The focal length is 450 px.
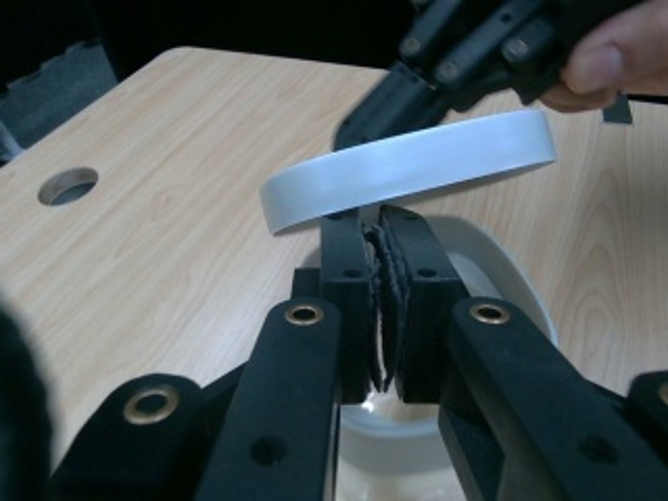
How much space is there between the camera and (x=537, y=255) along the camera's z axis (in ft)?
0.919

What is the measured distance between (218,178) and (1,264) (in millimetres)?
165

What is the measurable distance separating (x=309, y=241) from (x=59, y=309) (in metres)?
0.167

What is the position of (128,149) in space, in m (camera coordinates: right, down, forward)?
(-0.184, -0.091, 0.405)

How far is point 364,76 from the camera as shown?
0.454 meters

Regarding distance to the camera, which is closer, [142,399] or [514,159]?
[142,399]

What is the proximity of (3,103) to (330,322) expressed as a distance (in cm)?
219.9

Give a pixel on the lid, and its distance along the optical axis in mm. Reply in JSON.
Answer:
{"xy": [416, 165], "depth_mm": 128}

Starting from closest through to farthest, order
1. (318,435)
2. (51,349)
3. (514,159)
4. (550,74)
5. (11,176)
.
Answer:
1. (318,435)
2. (514,159)
3. (550,74)
4. (51,349)
5. (11,176)

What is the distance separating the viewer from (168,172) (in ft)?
1.234

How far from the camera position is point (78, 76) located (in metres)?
1.843

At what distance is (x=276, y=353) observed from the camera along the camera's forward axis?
6.7 centimetres

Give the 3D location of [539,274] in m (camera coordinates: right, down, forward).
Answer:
(0.123, 0.014, 0.270)

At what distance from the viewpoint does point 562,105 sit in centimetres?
17.5

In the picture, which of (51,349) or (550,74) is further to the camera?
(51,349)

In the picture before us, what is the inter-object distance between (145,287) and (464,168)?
9.31 inches

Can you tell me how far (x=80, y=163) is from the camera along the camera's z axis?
1.304 ft

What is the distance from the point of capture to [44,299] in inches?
11.66
